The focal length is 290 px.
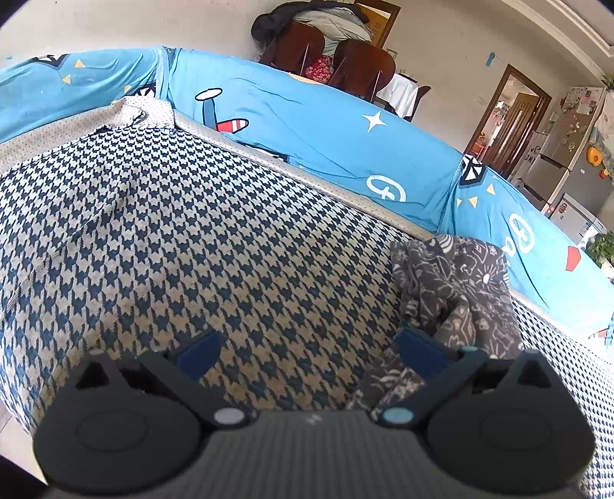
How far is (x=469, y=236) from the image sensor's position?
19.36 inches

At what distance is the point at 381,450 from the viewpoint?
0.050 metres

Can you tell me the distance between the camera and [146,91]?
47.8 centimetres

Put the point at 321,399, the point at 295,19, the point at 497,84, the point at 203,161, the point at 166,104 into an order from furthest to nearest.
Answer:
1. the point at 497,84
2. the point at 295,19
3. the point at 166,104
4. the point at 203,161
5. the point at 321,399

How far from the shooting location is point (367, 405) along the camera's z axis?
207 millimetres

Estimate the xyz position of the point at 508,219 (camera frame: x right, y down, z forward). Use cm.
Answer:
(38.5, -8.9, 46.4)

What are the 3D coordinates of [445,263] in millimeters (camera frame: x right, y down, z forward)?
(176, -1, 353)

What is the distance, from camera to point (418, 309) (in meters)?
0.295

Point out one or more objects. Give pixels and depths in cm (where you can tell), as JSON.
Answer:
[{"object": "fridge", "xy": [568, 154]}, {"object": "doorway", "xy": [507, 115], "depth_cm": 359.4}, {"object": "dotted grey cloth", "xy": [127, 111], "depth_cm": 45.0}, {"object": "blue cartoon-print cover", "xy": [315, 127], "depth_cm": 49.9}, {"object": "garment", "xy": [457, 284]}]

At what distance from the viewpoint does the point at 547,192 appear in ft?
5.783

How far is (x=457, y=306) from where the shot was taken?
269 mm

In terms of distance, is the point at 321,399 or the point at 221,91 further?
the point at 221,91

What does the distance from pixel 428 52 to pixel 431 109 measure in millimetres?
904

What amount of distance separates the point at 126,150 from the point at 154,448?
49.1 centimetres

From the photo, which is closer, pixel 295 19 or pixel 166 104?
pixel 166 104

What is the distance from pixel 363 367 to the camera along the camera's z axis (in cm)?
26.4

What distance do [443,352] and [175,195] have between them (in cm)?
36.9

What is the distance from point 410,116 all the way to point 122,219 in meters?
2.044
